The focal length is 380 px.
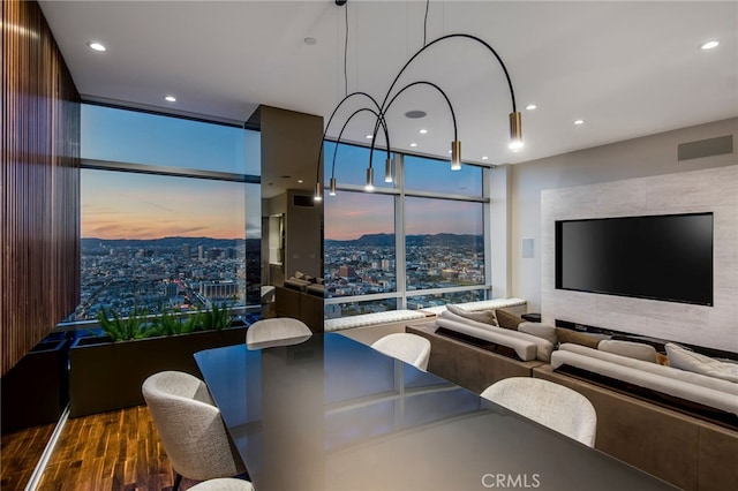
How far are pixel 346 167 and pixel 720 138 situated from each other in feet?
15.2

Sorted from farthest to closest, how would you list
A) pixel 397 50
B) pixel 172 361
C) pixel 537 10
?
1. pixel 172 361
2. pixel 397 50
3. pixel 537 10

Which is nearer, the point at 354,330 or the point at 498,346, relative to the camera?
the point at 498,346

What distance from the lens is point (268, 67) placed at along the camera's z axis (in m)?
3.08

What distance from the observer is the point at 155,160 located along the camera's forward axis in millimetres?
4102

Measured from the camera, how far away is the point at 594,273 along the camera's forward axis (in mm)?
5656

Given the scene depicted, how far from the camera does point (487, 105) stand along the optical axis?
3.97 m

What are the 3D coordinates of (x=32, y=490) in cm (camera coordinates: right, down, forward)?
(-205, 149, 230)

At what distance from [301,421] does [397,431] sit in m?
0.38

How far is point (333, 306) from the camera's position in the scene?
5.53m

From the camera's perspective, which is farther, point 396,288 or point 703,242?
point 396,288

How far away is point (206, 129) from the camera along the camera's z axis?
14.5ft

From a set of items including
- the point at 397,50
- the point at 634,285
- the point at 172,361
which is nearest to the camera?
the point at 397,50

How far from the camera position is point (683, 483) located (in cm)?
179

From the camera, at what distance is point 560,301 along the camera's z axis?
5.98m

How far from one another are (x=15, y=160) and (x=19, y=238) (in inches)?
15.8

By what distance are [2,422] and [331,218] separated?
152 inches

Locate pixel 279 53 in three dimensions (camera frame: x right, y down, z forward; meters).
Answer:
(-0.68, -1.46, 2.87)

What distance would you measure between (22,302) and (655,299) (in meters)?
6.40

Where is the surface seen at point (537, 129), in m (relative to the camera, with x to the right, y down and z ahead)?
(2.14, -1.47, 4.78)

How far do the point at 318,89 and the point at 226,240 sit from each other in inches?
83.0

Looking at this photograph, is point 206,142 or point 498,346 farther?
point 206,142

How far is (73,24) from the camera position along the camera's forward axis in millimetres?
2482
